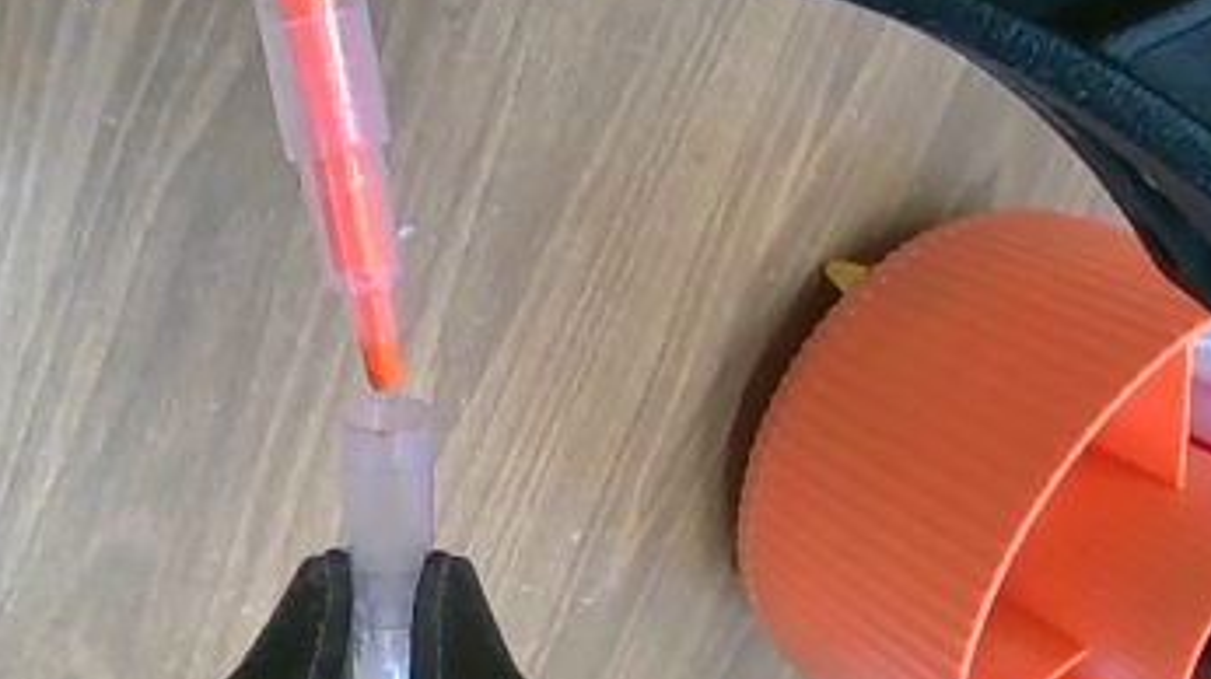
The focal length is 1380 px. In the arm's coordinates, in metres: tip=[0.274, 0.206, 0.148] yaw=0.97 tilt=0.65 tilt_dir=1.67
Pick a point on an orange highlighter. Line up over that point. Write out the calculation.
Orange highlighter: pixel (316, 33)
Where the gripper would land: (38, 229)
Error right in the picture: about -0.003 m
Error up in the picture: about 0.060 m
Picture right, in the arm's axes = (cos(yaw), sin(yaw)) = (cos(0.97), sin(0.97)) = (0.565, 0.825)
Picture up, in the arm's axes = (-sin(yaw), cos(yaw)) = (-0.825, 0.565)
Move = error right * picture right + error up * picture up = -0.003 * (0.565, 0.825) + 0.060 * (-0.825, 0.565) = (-0.051, 0.031) m
Goal = tip + move = (0.274, 0.206) + (-0.051, 0.031) = (0.223, 0.237) m
Length of the move = sqrt((-0.051)^2 + 0.031^2) = 0.060 m
Lined up before the move (within 0.02 m)? 0.060 >= 0.02, so no
